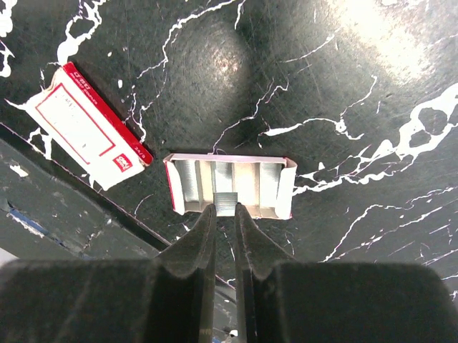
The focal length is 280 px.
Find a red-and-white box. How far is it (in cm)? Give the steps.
Position in the image: (70, 111)
Opposite edges: (49, 87), (127, 178)
Span in the image = sqrt((127 - 49)^2 + (178 - 87)^2) = 120 px
True span ≈ 6.4 cm
Distance from the camera = focal length * true span / span in the image = 280 * 6.4 / 120 = 14.9 cm
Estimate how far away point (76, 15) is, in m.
0.137
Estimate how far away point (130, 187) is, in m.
0.192
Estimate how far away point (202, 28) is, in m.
0.131
